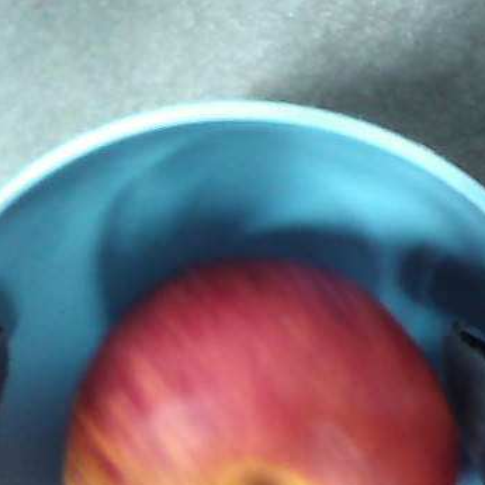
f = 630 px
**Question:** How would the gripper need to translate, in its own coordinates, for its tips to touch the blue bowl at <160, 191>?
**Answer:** 16mm to the left, 29mm up and 15mm forward from the fingertips.

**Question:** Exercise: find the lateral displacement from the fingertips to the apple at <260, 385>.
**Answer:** From here, 4mm to the right.

